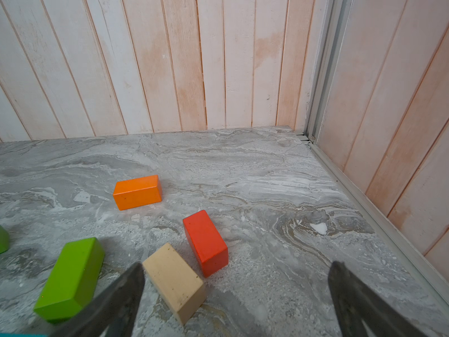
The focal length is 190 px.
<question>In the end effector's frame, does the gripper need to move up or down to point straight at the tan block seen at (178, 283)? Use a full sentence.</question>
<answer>In the gripper's own frame, pointing straight at the tan block seen at (178, 283) requires the gripper to move down.</answer>
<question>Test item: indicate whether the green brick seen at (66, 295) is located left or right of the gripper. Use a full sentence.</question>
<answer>Compared with the jaws, the green brick seen at (66, 295) is off to the left.</answer>
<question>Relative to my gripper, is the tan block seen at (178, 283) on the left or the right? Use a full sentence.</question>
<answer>To reach the tan block seen at (178, 283), the hand has to go left.</answer>
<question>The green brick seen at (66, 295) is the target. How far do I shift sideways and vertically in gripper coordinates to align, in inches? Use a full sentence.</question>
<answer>The alignment correction needed for the green brick seen at (66, 295) in gripper coordinates is 5.9 in to the left and 3.1 in down.</answer>
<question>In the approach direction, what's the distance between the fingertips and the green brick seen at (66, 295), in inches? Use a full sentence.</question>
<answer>The green brick seen at (66, 295) lies ahead of the gripper tips, along the gripper axis, by 1.4 in.</answer>
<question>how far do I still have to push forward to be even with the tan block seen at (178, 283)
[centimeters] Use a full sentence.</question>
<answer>Along the tool axis, the tan block seen at (178, 283) sits beyond the tool tip by 4.3 cm.</answer>
